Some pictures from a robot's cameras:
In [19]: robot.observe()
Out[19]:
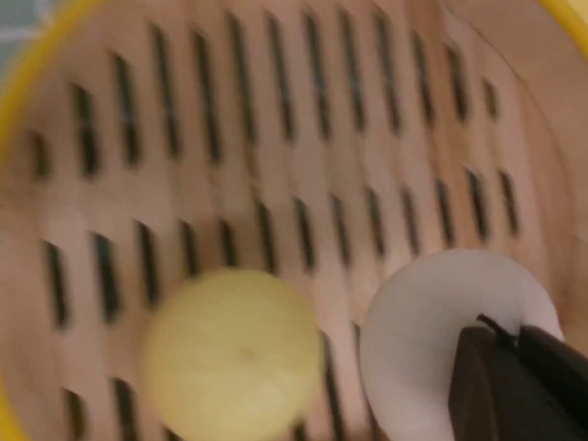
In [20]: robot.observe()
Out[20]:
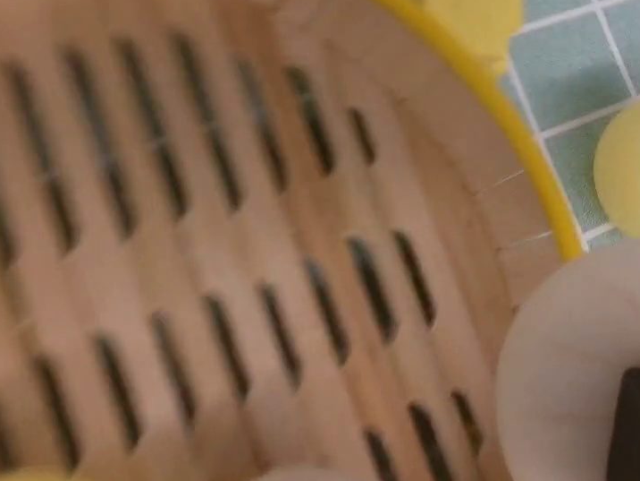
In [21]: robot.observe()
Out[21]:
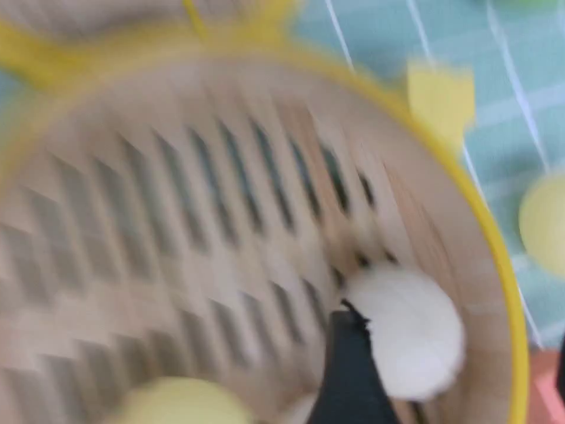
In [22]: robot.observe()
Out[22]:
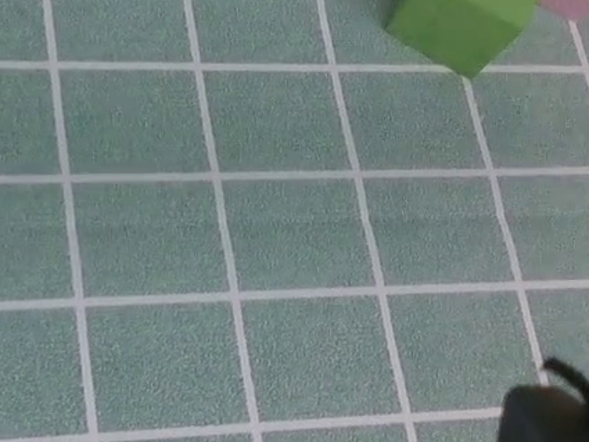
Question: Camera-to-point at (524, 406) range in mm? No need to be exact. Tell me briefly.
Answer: The point at (524, 406) is at a depth of 114mm.

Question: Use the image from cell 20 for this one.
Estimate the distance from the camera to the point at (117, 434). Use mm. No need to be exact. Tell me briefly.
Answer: The point at (117, 434) lies at roughly 194mm from the camera.

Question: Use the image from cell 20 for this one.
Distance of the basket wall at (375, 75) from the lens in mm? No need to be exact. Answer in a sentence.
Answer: The distance between the lens and the basket wall at (375, 75) is 235mm.

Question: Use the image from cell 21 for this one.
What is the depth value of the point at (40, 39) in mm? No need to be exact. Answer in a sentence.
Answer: The image puts the point at (40, 39) at a depth of 223mm.

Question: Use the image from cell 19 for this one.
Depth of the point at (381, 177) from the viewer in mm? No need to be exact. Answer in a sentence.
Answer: From where the picture was taken, the point at (381, 177) is about 219mm away.

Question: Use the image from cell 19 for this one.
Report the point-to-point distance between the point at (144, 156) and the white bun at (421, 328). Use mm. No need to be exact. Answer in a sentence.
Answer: The Euclidean distance from the point at (144, 156) to the white bun at (421, 328) measures 122mm.

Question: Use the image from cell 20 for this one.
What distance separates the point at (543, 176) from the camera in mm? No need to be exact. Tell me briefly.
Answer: The point at (543, 176) sits 219mm from the camera.

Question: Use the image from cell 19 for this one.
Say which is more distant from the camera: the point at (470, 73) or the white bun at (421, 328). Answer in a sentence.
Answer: Ranking the point at (470, 73) and the white bun at (421, 328) by depth, the farther comes out as the point at (470, 73).

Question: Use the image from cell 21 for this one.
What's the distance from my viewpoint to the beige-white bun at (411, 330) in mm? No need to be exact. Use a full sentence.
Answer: The distance between the camera and the beige-white bun at (411, 330) comes out to 207mm.

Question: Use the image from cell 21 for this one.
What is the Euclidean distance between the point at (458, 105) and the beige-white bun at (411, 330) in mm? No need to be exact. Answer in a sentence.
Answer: Measured in 3D, the distance from the point at (458, 105) to the beige-white bun at (411, 330) is 114mm.

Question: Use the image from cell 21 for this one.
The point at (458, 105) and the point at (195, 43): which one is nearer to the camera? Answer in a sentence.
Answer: Between the point at (458, 105) and the point at (195, 43), the one more in the foreground is the point at (195, 43).

